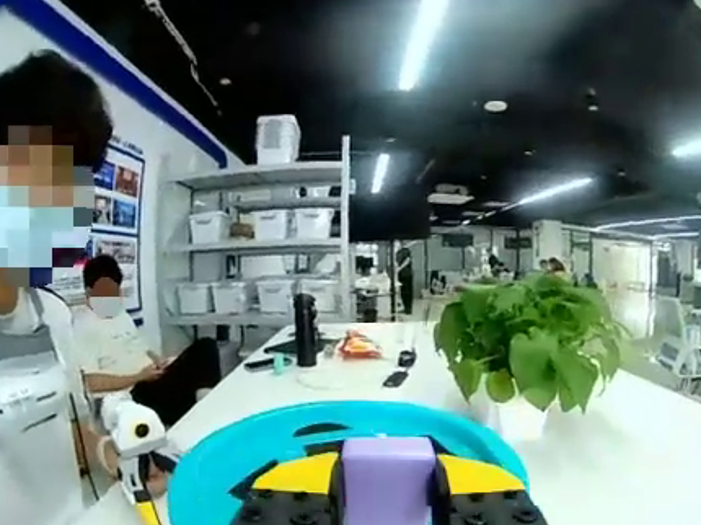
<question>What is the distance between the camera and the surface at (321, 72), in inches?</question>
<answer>Roughly 108.2 in.</answer>
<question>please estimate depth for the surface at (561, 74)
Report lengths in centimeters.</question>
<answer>The camera is 218.3 cm from the surface at (561, 74).</answer>
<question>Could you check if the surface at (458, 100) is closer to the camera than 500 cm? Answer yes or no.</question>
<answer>yes</answer>
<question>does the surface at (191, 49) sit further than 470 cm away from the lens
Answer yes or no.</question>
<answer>no</answer>
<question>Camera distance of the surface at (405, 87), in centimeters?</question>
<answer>Roughly 270.9 cm.</answer>
